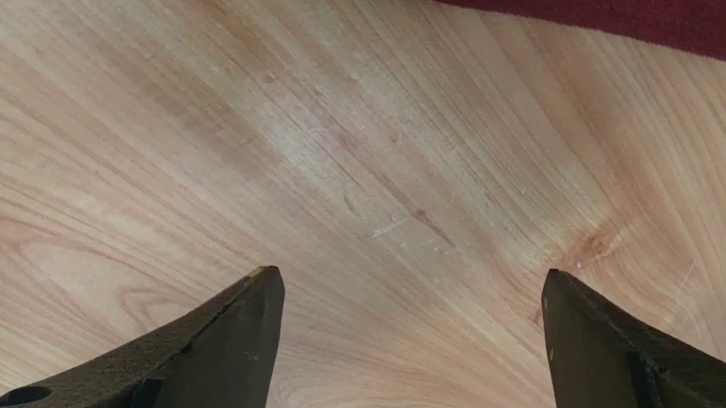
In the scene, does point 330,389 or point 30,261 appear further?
point 330,389

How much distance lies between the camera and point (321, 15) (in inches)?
5.78

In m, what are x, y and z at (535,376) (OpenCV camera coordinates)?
(0.075, 0.075, 0.256)

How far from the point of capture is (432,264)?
20.4cm

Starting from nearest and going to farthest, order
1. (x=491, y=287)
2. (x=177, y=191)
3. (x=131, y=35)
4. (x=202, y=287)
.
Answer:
1. (x=131, y=35)
2. (x=177, y=191)
3. (x=202, y=287)
4. (x=491, y=287)

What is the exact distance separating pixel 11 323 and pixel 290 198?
9.1 cm

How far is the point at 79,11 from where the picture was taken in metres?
0.138

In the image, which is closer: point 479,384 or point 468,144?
point 468,144

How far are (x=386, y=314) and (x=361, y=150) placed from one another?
0.070 meters

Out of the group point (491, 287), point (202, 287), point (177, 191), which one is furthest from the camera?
point (491, 287)

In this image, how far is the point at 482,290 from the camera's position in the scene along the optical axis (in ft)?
0.711

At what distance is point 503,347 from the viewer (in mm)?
240

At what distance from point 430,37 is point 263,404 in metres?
0.097

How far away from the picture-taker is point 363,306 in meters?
0.211

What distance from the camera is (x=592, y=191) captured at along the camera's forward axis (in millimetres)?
197

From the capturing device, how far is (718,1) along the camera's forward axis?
0.161 meters

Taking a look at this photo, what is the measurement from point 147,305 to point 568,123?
14.1cm

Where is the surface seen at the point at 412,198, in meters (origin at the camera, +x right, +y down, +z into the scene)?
(0.016, -0.002, 0.185)

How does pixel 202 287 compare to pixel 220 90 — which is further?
pixel 202 287

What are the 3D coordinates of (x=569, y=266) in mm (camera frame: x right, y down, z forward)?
(76, 23, 217)

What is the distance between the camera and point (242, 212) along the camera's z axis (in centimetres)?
17.8

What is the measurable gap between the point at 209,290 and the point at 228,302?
0.081 meters

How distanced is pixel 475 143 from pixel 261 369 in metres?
0.089
